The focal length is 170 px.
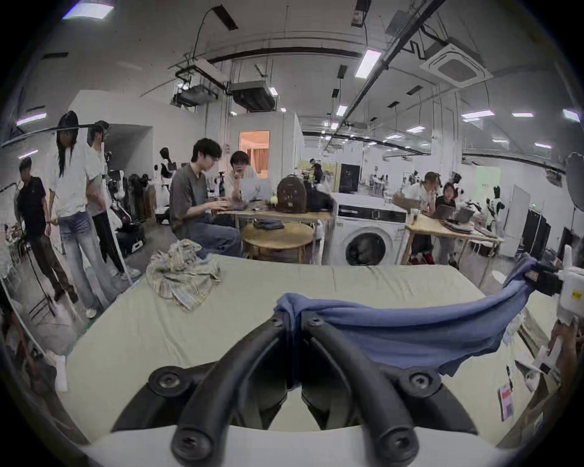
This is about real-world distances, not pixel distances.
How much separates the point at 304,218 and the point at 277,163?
196.22 inches

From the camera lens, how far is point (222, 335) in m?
0.476

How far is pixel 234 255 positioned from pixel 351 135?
7.621 meters

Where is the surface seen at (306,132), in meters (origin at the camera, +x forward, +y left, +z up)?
(6.734, -0.631, 4.426)

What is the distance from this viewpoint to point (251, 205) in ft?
4.640

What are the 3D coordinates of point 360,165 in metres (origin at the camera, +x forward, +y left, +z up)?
(6.840, -3.004, 2.999)

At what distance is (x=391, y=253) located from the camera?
1.300 meters

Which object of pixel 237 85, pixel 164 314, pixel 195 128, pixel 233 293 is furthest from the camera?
pixel 195 128

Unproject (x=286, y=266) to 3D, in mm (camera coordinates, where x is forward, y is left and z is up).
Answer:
(920, 29, -177)

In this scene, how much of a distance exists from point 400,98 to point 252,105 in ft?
19.163

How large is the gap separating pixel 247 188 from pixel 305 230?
2.392 ft

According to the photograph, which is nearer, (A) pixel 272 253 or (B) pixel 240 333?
(B) pixel 240 333

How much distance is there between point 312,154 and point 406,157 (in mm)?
4234

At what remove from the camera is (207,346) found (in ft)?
1.397

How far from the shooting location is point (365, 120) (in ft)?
20.503

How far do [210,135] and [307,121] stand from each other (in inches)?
163.21

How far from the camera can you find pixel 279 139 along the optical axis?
534.6 centimetres

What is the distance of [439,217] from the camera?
4.619 feet

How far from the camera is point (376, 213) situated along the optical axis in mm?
1185

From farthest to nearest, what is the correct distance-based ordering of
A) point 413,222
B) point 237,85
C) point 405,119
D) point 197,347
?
point 405,119
point 237,85
point 413,222
point 197,347

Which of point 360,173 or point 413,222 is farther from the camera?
point 360,173

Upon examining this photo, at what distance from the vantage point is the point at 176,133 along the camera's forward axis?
372.6 centimetres

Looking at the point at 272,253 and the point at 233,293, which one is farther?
the point at 272,253
